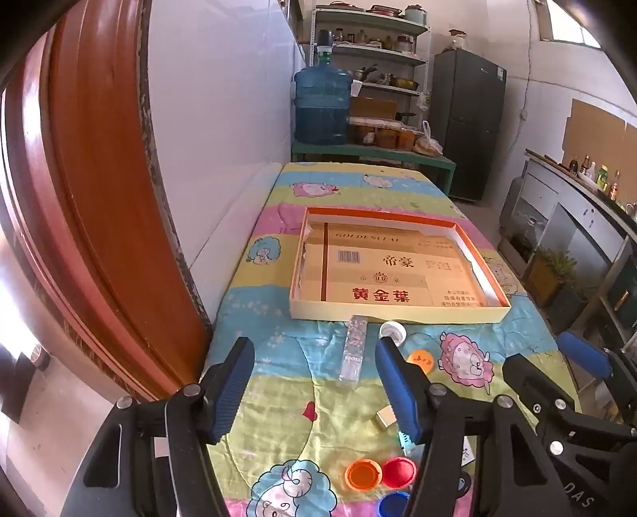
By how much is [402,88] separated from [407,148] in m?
1.11

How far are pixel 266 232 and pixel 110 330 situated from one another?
12.23 inches

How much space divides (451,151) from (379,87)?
0.83m

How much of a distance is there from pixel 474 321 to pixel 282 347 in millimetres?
248

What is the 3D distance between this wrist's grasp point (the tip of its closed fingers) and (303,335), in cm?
13.7

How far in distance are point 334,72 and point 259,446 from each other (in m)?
1.20

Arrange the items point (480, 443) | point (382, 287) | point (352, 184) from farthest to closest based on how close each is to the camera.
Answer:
point (352, 184) > point (382, 287) > point (480, 443)

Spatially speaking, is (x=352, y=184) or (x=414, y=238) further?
(x=352, y=184)

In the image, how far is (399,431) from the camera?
0.18 m

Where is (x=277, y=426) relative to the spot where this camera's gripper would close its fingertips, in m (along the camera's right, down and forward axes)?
(-0.033, 0.097, 0.057)

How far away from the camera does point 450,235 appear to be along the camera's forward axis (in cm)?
42.7

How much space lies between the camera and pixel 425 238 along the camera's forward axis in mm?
421

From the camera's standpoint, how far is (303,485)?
146 millimetres

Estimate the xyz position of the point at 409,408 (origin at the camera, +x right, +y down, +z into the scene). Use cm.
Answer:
(3.2, 4.4, 6.9)

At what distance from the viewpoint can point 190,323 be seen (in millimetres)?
232

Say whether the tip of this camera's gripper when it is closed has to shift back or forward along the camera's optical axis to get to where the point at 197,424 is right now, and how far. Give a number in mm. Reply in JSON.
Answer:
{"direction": "back", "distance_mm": 70}

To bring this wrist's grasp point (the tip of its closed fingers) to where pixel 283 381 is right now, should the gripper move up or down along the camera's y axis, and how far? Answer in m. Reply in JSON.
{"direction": "down", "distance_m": 0.066}

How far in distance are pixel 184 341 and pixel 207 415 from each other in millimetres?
184

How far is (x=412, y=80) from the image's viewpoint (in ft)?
4.74

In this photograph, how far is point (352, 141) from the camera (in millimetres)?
1040

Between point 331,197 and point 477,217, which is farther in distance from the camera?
point 477,217

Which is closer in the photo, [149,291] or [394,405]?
[394,405]

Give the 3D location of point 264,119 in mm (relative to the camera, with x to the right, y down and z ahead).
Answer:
(-115, -359, 462)

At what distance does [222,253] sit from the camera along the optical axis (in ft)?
1.01

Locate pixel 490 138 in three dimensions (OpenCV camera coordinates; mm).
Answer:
(1585, -1265, 1515)

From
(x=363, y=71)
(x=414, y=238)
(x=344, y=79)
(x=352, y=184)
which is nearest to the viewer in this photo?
(x=414, y=238)

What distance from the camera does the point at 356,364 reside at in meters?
0.22
